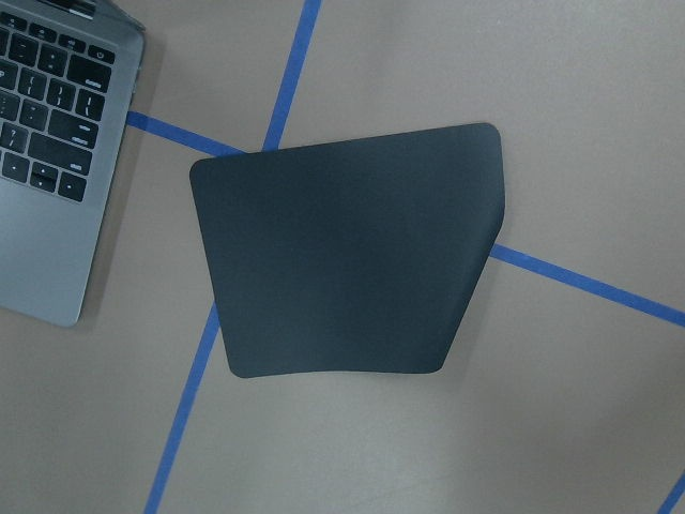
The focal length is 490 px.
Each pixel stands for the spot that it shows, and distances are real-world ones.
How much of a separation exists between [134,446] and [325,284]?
0.206 metres

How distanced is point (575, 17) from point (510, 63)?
0.046m

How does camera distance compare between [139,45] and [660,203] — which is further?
[660,203]

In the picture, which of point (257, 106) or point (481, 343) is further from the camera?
point (481, 343)

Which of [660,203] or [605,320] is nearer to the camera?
[660,203]

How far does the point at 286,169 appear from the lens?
33.1 cm

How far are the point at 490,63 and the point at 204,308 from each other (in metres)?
0.256

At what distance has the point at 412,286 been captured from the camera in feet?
1.134

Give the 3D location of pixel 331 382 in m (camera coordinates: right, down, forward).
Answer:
(-0.009, 0.097, 0.374)

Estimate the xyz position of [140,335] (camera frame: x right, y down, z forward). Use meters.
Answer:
(-0.150, 0.060, 0.366)

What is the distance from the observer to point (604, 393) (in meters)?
0.370

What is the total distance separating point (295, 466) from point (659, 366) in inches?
11.27

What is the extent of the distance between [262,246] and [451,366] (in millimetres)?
164

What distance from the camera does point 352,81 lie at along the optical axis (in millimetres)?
316

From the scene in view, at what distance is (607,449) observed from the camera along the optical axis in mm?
382

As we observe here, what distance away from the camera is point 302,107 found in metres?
0.321

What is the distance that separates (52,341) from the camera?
0.368 m

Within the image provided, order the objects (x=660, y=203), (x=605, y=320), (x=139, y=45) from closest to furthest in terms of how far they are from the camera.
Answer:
(x=139, y=45), (x=660, y=203), (x=605, y=320)

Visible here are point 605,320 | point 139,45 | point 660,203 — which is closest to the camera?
point 139,45

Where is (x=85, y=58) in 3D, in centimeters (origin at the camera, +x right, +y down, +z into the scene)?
(-16.2, -12.4, 30.9)

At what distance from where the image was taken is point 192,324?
14.28 inches

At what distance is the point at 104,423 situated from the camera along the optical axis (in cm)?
38.6

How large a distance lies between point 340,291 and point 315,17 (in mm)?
180
